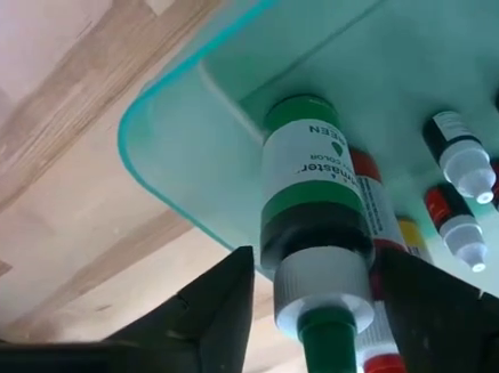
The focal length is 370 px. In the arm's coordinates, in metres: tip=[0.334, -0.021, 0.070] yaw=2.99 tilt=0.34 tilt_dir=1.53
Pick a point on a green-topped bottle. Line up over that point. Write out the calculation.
Green-topped bottle: at (308, 211)
Going straight down, the gripper lands at: (325, 266)
Error right in the image ≈ -0.006 m
Error up in the image ≈ 0.016 m
Image right, in the arm's axes = (cos(yaw), sin(yaw)) = (cos(2.99), sin(2.99)) = (-0.989, 0.151)
Image up, in the arm's axes = (-sin(yaw), cos(yaw)) = (-0.151, -0.989)
Move = error right × image right + error up × image up = -0.006 × (-0.989, 0.151) + 0.016 × (-0.151, -0.989) = (0.004, -0.017) m
New position = tip + move = (0.334, -0.021) + (0.004, -0.017) = (0.338, -0.038) m
Length of the move = √(0.004² + (-0.017)²) = 0.017 m
Lined up already (within 0.02 m)? 0.017 < 0.02, so yes
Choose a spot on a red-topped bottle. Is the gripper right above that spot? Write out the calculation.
Red-topped bottle: at (383, 354)
Going straight down, the gripper lands at: (325, 266)
Error right in the image ≈ 0.018 m
Error up in the image ≈ -0.025 m
Image right, in the arm's axes = (cos(yaw), sin(yaw)) = (cos(2.99), sin(2.99)) = (-0.989, 0.151)
Image up, in the arm's axes = (-sin(yaw), cos(yaw)) = (-0.151, -0.989)
Move = error right × image right + error up × image up = 0.018 × (-0.989, 0.151) + (-0.025) × (-0.151, -0.989) = (-0.014, 0.027) m
New position = tip + move = (0.334, -0.021) + (-0.014, 0.027) = (0.320, 0.006) m
Length of the move = √((-0.014)² + 0.027²) = 0.030 m
Lined up (within 0.02 m)? 0.030 ≥ 0.02, so no
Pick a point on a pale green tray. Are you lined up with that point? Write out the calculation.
Pale green tray: at (171, 108)
Going straight down, the gripper lands at: (325, 266)
Error right in the image ≈ -0.059 m
Error up in the image ≈ 0.011 m
Image right, in the arm's axes = (cos(yaw), sin(yaw)) = (cos(2.99), sin(2.99)) = (-0.989, 0.151)
Image up, in the arm's axes = (-sin(yaw), cos(yaw)) = (-0.151, -0.989)
Move = error right × image right + error up × image up = -0.059 × (-0.989, 0.151) + 0.011 × (-0.151, -0.989) = (0.057, -0.020) m
New position = tip + move = (0.334, -0.021) + (0.057, -0.020) = (0.391, -0.041) m
Length of the move = √(0.057² + (-0.020)²) = 0.060 m
Lined up (within 0.02 m)? 0.060 ≥ 0.02, so no
